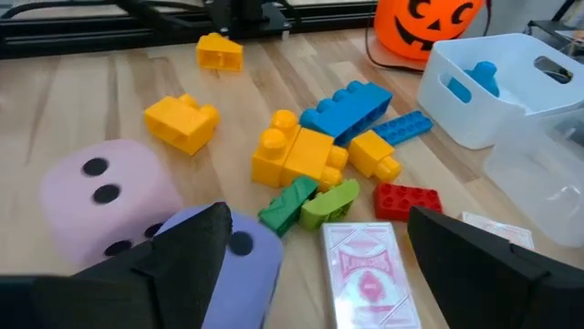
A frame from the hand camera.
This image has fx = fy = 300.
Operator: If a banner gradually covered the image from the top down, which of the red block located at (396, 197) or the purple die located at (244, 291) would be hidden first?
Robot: The red block.
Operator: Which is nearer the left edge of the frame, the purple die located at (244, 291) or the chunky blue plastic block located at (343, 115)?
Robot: The purple die.
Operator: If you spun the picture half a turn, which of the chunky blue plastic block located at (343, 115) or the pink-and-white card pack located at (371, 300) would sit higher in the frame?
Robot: The pink-and-white card pack.
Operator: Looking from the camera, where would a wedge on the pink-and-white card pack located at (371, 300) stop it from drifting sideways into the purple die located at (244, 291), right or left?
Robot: Left.
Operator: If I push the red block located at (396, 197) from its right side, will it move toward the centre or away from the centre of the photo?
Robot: Toward the centre.
